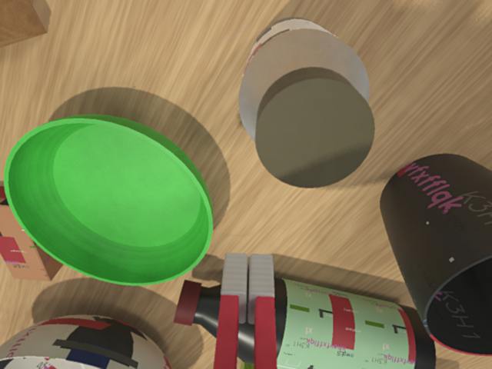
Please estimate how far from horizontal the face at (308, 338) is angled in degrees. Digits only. 43
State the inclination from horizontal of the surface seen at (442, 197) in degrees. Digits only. 86
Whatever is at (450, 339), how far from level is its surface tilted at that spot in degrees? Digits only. 90
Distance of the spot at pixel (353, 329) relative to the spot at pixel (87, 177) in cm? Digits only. 20.4
